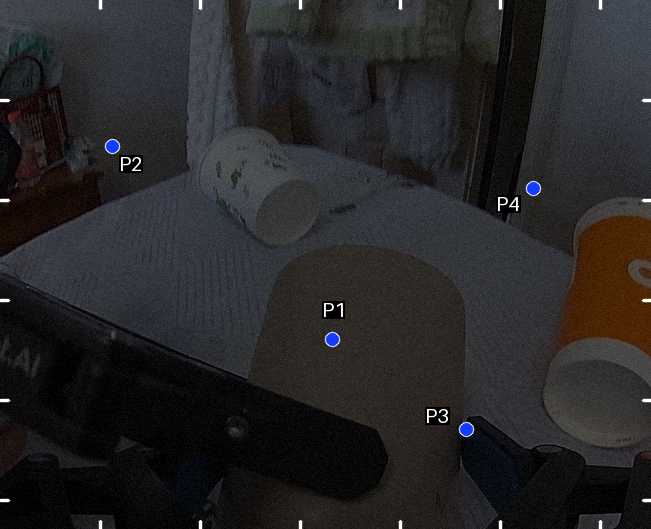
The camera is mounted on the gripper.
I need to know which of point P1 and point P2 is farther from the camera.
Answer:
point P2
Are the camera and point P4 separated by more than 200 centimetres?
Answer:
no
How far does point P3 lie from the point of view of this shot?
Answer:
approximately 11.9 centimetres
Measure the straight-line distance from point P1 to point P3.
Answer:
approximately 4.4 centimetres
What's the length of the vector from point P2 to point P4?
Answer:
approximately 118.2 centimetres
